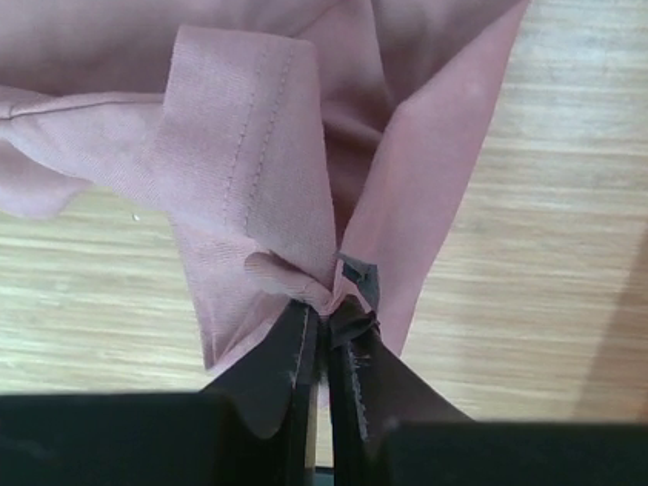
Need to know the nearer one: the point at column 380, row 142 or the point at column 176, row 326.

the point at column 380, row 142

How far does the point at column 616, row 226 lie from the point of view of this shot?

approx. 20.9cm

Estimate the distance between the camera and the point at column 228, row 83.

approx. 16.2cm

